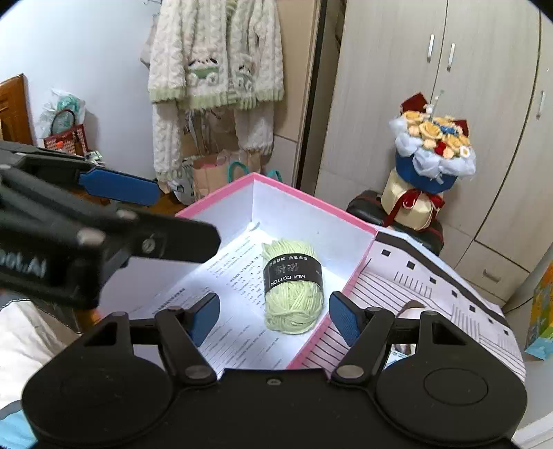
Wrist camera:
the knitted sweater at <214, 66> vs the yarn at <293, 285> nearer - the yarn
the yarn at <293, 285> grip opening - 69 mm
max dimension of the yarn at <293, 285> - 119 mm
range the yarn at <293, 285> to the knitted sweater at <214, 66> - 839 mm
